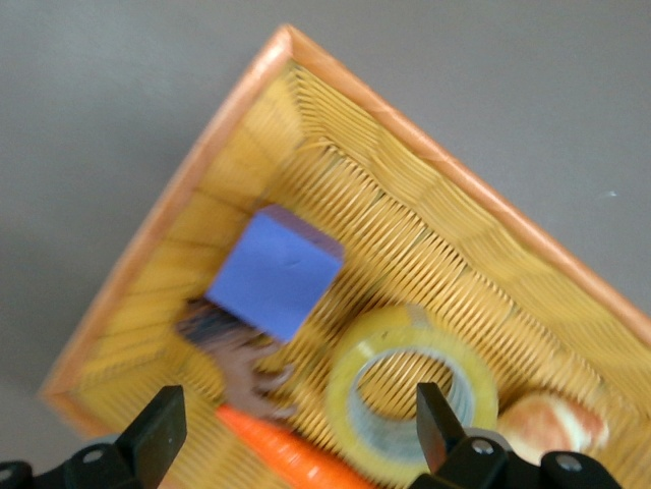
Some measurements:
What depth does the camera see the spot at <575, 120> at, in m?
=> 0.269 m
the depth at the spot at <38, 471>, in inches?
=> 12.9 in
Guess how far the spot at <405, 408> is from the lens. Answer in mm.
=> 307 mm
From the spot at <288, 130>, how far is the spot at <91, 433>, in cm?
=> 23.7 cm
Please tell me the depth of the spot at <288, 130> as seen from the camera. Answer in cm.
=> 25.5 cm
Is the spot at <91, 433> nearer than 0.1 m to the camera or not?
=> No
